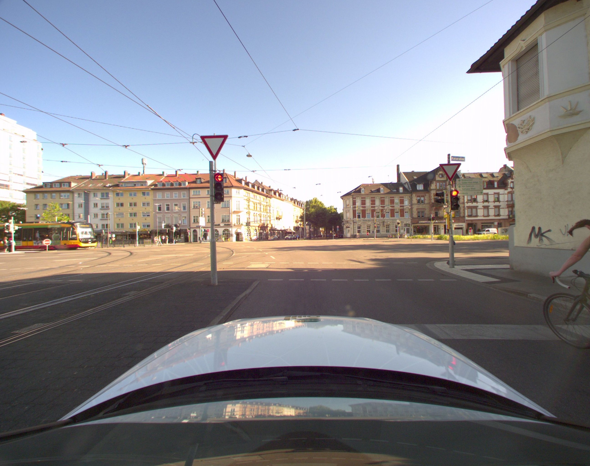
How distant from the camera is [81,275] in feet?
27.6

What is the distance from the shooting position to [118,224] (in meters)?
58.7

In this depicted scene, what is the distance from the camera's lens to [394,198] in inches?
2261

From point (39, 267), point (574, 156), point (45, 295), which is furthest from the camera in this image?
point (39, 267)

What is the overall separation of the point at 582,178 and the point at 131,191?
74.5m

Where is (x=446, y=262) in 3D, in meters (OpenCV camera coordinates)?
(6.84, 1.41, 10.24)

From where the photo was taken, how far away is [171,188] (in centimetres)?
5779

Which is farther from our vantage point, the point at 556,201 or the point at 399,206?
the point at 399,206

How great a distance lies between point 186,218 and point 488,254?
61.1m

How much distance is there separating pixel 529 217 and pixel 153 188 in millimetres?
69275

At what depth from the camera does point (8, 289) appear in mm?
6300

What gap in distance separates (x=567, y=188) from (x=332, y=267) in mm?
7334

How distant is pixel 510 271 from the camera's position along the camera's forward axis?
7.38 meters

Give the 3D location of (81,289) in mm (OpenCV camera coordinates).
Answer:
(-5823, 1536, 5906)

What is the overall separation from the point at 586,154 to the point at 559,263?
211 inches

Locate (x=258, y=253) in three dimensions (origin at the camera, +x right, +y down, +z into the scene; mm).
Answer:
(-2871, 1547, 15572)

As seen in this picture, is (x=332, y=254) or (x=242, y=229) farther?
(x=242, y=229)

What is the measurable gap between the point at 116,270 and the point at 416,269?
12.3m

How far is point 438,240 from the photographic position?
2899 centimetres

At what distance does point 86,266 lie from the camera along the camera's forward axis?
10802mm

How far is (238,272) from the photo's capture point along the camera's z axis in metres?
8.13

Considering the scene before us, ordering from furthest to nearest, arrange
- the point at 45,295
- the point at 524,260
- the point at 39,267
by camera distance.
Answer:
the point at 39,267
the point at 524,260
the point at 45,295

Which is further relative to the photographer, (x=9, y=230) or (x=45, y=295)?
(x=9, y=230)
